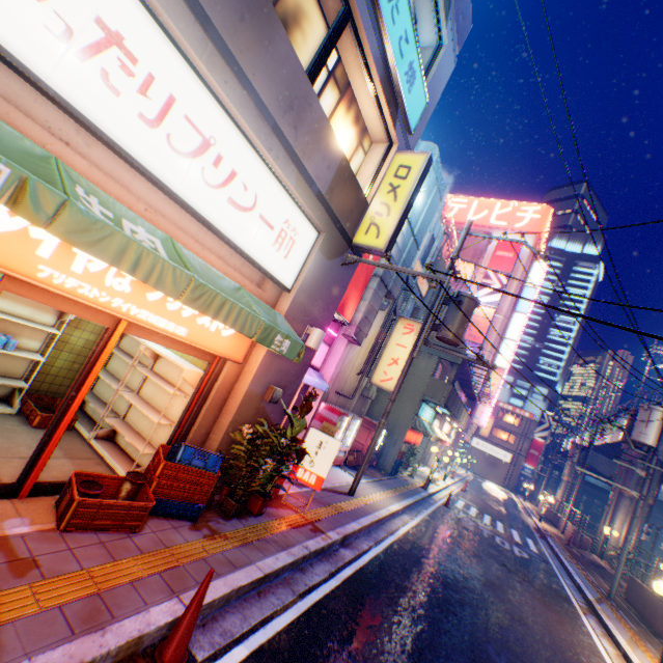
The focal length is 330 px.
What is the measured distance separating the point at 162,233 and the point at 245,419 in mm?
3671

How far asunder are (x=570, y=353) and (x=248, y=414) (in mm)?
93612

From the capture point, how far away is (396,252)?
41.3 ft

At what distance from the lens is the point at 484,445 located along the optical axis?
55.8 m

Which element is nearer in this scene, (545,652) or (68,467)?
(68,467)

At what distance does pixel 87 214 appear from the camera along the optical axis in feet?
8.88

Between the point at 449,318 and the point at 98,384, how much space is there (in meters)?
9.47

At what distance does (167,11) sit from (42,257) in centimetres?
277

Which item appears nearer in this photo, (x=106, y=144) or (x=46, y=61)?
(x=46, y=61)

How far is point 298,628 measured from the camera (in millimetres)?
4308

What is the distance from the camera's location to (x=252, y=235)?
521 cm

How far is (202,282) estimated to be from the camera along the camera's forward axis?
378cm

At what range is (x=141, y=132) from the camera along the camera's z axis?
3.57m

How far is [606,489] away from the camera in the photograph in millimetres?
58224

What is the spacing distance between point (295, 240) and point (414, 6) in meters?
6.50

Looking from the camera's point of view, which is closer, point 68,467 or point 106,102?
point 106,102

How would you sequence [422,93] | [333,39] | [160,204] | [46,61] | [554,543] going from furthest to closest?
1. [554,543]
2. [422,93]
3. [333,39]
4. [160,204]
5. [46,61]

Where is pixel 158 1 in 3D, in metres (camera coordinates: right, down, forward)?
(-1.69, -3.23, 3.25)

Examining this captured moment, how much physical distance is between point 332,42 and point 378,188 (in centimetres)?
283

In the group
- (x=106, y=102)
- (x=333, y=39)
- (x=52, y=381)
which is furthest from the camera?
(x=52, y=381)

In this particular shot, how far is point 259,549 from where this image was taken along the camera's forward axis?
5.21 meters

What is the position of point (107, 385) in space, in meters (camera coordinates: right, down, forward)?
(-4.69, 1.13, 6.97)

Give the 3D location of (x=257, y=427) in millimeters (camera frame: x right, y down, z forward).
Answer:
(-1476, 1938, 6674)
